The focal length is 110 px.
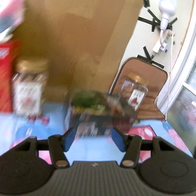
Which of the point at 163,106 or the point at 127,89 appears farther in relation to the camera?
the point at 163,106

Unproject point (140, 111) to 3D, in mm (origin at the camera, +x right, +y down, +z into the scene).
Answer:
(208, 62, 515)

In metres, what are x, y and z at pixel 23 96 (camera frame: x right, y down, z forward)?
(-0.176, -0.007, 0.223)

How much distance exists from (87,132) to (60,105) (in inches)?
5.73

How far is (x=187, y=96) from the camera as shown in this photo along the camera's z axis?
492 mm

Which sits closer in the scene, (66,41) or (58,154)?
(58,154)

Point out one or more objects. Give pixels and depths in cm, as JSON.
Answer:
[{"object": "dark snack box", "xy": [99, 111], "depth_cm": 25.9}, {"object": "brown cushion", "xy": [152, 78], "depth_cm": 52.5}, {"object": "wooden board", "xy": [77, 38], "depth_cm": 32.2}]

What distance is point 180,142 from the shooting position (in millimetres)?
392

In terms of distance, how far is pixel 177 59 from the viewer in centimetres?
53.7

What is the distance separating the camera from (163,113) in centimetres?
61.6

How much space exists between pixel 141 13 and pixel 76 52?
0.32 m

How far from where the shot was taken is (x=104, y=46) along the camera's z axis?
0.37 metres

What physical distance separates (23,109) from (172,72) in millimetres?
760

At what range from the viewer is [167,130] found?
44.2cm

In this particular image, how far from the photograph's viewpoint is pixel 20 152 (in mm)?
55

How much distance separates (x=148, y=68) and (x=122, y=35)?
20.7 cm

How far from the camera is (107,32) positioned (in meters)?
0.34

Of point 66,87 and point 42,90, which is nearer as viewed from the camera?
point 42,90
